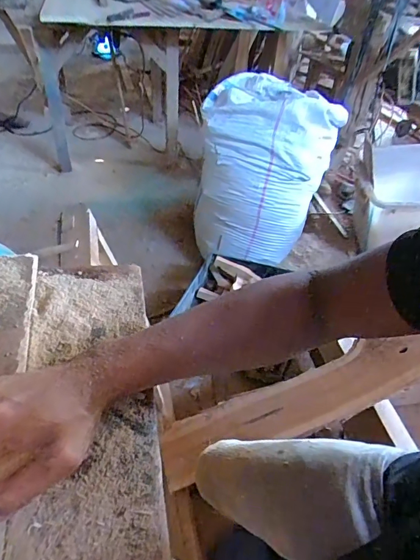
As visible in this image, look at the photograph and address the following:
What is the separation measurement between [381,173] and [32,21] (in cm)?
156.8

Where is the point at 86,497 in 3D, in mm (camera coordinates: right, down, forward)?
(-98, 174, 325)

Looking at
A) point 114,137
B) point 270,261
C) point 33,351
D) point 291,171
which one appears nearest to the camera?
point 33,351

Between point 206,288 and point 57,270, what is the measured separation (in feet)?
3.140

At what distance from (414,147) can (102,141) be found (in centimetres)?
173.4

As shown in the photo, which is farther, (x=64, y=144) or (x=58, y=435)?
(x=64, y=144)

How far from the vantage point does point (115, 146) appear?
8.254 feet

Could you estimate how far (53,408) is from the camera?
312mm

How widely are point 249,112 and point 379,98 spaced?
2.690 ft

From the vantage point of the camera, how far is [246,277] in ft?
4.902

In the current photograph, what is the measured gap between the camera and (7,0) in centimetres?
170.4

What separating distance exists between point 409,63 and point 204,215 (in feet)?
3.461

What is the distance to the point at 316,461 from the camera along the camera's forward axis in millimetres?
616

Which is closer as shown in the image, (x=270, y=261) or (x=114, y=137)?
(x=270, y=261)

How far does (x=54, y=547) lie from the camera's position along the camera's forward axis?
297 millimetres

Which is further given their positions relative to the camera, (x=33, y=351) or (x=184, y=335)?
(x=33, y=351)

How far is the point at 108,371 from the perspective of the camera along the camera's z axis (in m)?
0.346

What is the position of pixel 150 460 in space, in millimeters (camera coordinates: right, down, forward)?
(-52, 157, 355)

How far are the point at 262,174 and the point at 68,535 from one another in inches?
48.29

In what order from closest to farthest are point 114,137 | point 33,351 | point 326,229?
point 33,351
point 326,229
point 114,137

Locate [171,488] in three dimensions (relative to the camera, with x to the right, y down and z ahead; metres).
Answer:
(-0.093, 0.510, 0.998)

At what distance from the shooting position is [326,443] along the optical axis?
64.6 centimetres

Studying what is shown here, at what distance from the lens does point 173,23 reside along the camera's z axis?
1689 mm
